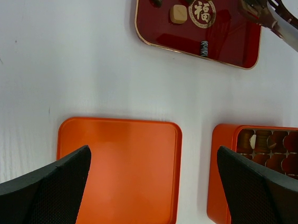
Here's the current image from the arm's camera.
How far is the flat orange lid seen at [118, 177] from my fingertips? about 7.2 inches
